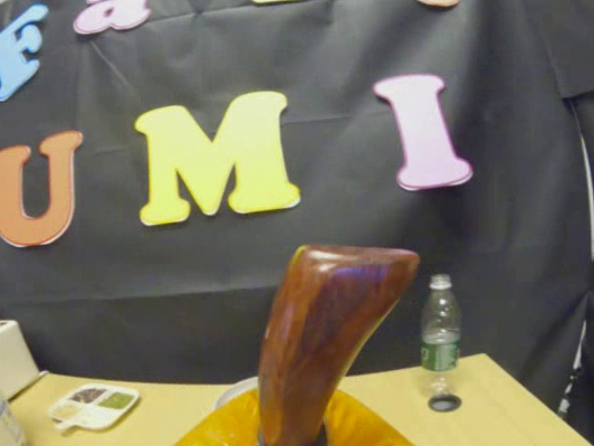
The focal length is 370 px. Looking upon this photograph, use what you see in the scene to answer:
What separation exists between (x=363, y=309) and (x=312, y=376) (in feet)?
0.073

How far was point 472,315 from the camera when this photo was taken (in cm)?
73.1

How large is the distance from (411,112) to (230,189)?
0.437 metres

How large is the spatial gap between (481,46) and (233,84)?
2.075 ft

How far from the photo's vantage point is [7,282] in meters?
0.673

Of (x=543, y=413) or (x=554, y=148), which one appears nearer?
(x=543, y=413)

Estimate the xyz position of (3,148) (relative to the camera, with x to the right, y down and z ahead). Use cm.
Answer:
(-76.6, -24.3, 69.2)

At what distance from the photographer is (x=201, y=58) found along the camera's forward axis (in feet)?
2.435

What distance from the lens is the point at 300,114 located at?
0.749m

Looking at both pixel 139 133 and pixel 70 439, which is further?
pixel 139 133

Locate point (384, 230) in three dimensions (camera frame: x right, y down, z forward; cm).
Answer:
(18.1, 1.7, 72.7)

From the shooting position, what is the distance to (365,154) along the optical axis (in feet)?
2.424

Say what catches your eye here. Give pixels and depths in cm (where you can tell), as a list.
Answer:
- water bottle [441, 338]
- small divided dish [93, 406]: 49.4 cm

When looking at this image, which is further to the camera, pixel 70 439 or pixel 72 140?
pixel 72 140

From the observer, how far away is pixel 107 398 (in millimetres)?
526

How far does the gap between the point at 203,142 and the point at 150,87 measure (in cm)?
21.4

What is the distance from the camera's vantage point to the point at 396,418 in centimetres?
44.3

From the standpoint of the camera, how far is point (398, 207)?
0.727 meters
